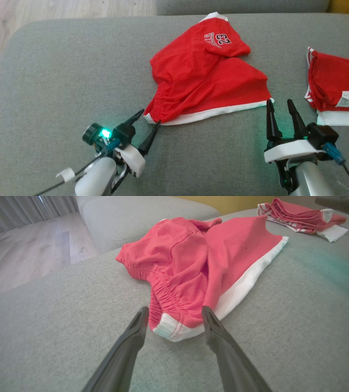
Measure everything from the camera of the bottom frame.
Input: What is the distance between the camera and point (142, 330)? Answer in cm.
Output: 8.3 cm.
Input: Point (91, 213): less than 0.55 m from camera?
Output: No.
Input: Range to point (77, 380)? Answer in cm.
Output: 11.4 cm.
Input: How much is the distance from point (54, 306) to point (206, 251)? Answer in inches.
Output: 8.8 in.
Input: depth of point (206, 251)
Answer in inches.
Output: 7.0 in.
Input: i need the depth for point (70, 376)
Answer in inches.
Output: 4.6 in.
